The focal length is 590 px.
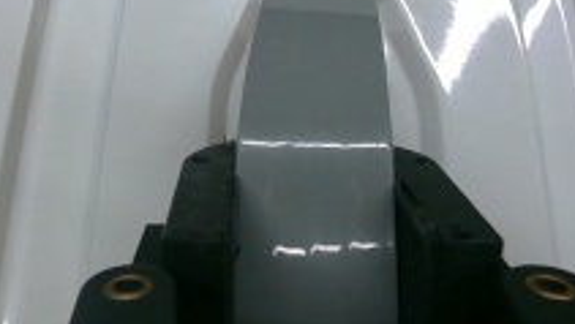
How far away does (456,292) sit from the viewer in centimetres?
7.6

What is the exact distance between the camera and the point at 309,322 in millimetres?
84

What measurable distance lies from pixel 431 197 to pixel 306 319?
0.025 m

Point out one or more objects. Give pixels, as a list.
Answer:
- lid (85,99)

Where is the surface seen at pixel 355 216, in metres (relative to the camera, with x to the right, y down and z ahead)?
(0.010, 0.008, 0.089)

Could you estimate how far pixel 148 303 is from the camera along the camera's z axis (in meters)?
0.067

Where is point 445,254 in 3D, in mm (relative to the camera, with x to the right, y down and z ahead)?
(19, 11, 75)

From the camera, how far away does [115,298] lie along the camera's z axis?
6.8 cm

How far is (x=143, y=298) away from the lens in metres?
0.068

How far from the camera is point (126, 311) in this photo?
0.066m

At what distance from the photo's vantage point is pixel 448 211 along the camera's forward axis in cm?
8.3

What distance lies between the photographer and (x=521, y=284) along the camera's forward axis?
0.072 meters
